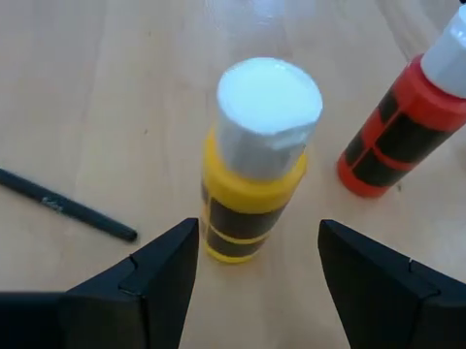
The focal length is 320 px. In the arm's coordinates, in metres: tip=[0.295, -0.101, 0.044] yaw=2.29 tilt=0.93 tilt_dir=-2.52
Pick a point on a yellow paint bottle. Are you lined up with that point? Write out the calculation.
Yellow paint bottle: at (254, 159)
Going straight down, the gripper lands at: (258, 232)
Offset right in the image ≈ -0.007 m
Offset up in the image ≈ 0.005 m
Image right, in the arm's axes = (cos(yaw), sin(yaw)) = (cos(2.29), sin(2.29)) = (-0.659, 0.752)
Image up, in the arm's axes = (-sin(yaw), cos(yaw)) = (-0.752, -0.659)
Move = offset right · image right + offset up · image up = -0.007 · (-0.659, 0.752) + 0.005 · (-0.752, -0.659) = (0.001, -0.009) m
New position = tip + move = (0.295, -0.101) + (0.001, -0.009) = (0.296, -0.110) m
Distance to move = √(0.001² + (-0.009)²) = 0.009 m
Lined up (within 0.02 m)? 0.009 < 0.02, so yes
